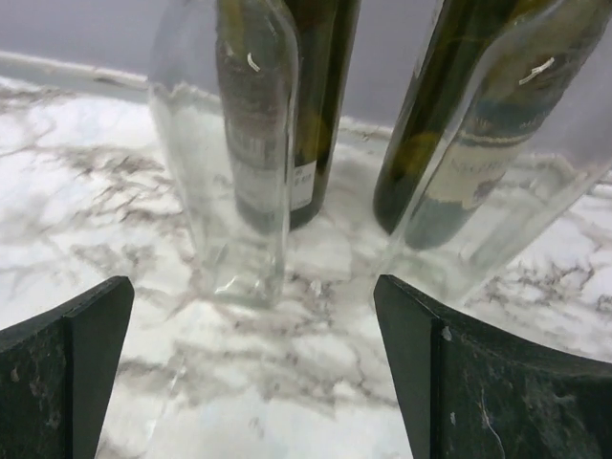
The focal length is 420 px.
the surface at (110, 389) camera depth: 5 inches
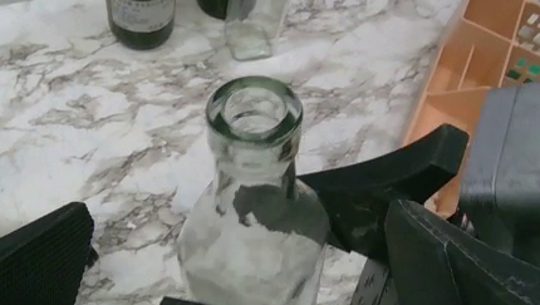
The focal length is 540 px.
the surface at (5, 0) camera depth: 24 inches
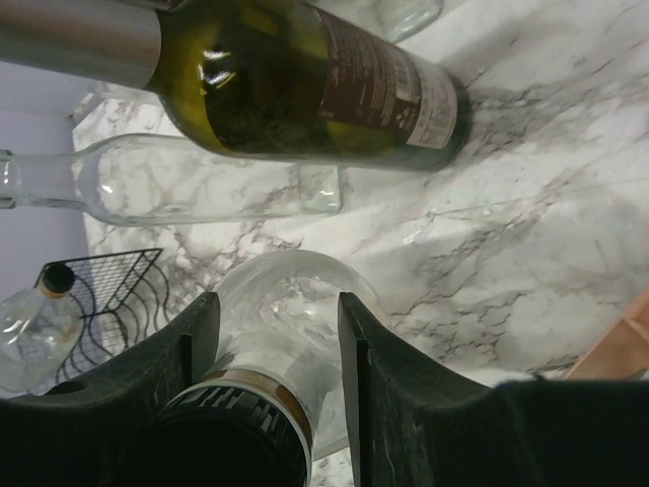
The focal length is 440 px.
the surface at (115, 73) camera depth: 6 inches
